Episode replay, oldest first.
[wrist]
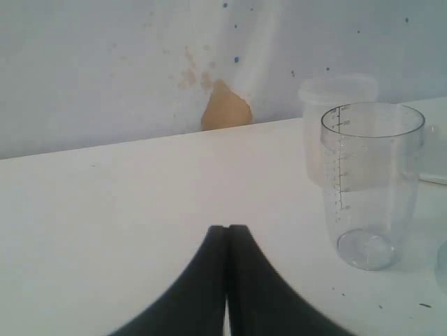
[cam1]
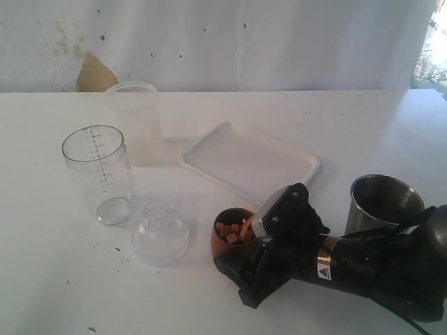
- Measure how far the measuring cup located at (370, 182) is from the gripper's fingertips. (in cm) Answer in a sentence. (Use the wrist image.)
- The measuring cup located at (370, 182) is 20.8 cm away.
